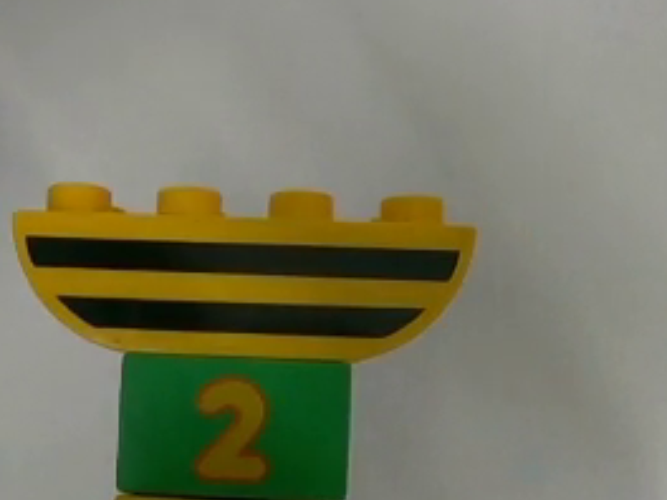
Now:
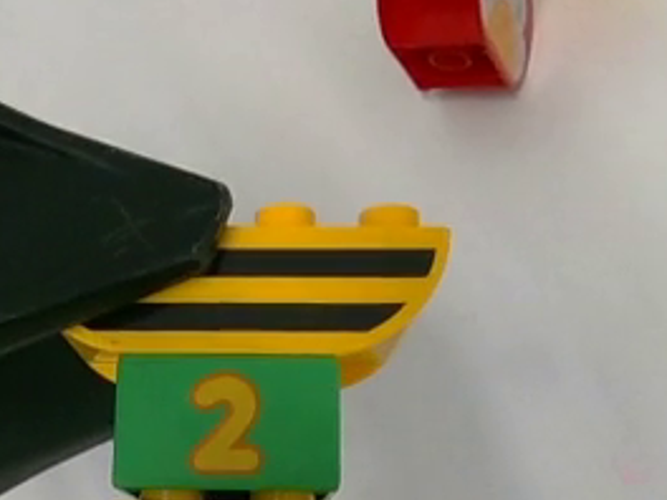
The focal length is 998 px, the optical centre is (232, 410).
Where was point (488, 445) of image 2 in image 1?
hidden
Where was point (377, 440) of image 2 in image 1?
hidden
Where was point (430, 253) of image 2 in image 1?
moved
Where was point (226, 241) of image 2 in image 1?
moved
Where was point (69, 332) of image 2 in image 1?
moved
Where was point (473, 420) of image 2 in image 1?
hidden
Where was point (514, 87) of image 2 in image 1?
out of view
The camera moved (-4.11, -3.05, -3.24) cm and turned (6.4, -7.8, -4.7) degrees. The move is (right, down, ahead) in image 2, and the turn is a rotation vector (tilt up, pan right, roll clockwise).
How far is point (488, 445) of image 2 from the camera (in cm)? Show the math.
In image 1: hidden, so can't triangulate
Estimated depth ≈ 32.1 cm
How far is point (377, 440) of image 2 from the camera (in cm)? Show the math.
In image 1: hidden, so can't triangulate
Estimated depth ≈ 33.9 cm
